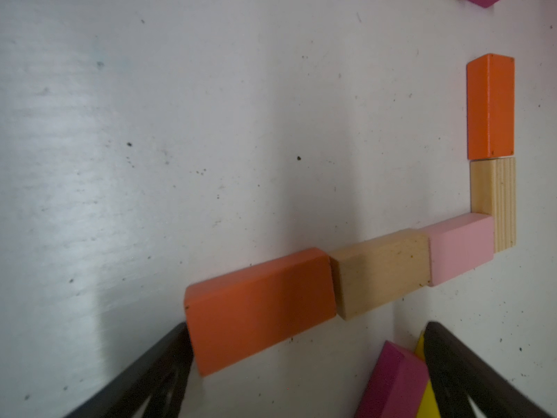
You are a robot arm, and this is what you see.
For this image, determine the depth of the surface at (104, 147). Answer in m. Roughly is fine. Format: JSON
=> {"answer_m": 0.09}
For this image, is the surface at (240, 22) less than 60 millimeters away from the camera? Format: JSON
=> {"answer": false}
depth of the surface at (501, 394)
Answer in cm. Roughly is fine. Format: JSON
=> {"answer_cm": 6}
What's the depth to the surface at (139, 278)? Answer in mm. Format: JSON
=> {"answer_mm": 95}
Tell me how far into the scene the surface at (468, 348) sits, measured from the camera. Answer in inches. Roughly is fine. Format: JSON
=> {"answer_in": 3}
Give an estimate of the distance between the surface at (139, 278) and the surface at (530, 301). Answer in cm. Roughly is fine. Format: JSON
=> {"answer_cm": 32}
